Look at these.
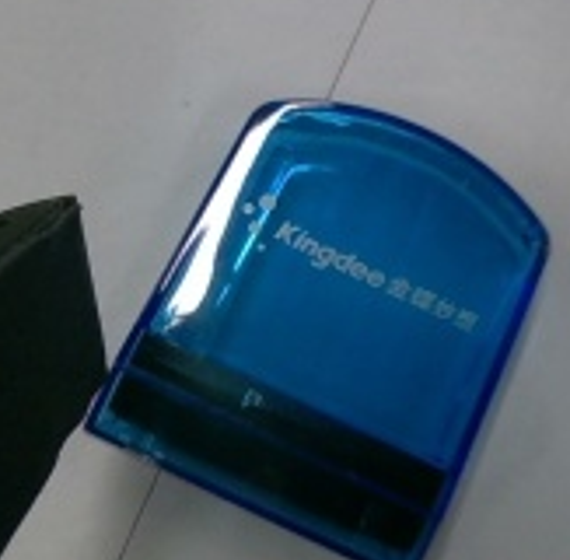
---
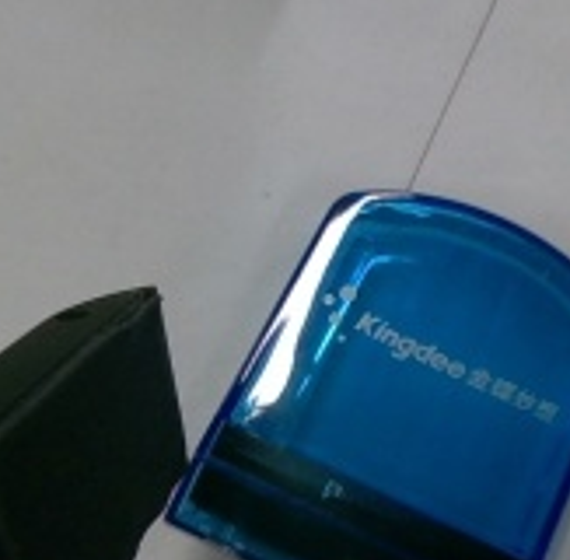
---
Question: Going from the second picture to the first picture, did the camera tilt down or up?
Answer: Down.

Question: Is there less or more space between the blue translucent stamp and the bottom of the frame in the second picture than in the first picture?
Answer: Less.

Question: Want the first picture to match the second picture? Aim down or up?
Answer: Up.

